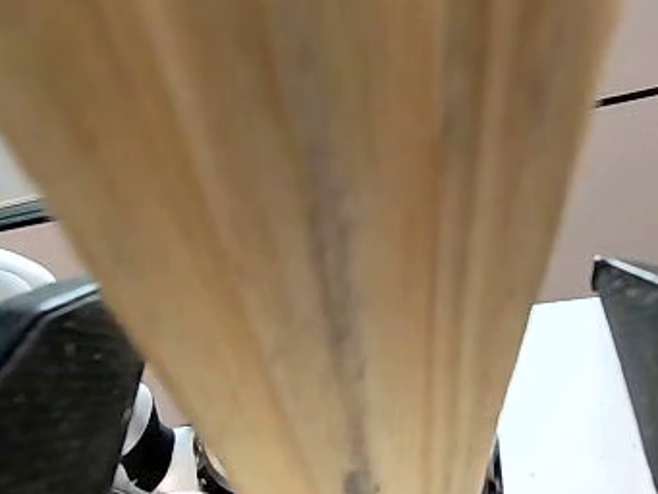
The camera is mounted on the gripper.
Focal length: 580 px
Operator: Can you tell me which is farther away, the spot at [641, 323] or the spot at [101, 14]?
Robot: The spot at [641, 323]
Operator: Can you tell me which is farther away, the spot at [62, 288] or the spot at [211, 49]?
Robot: The spot at [62, 288]
Operator: From where this photo was taken, how far away is the spot at [20, 367]? Report lengths in metres.
Robot: 0.069 metres
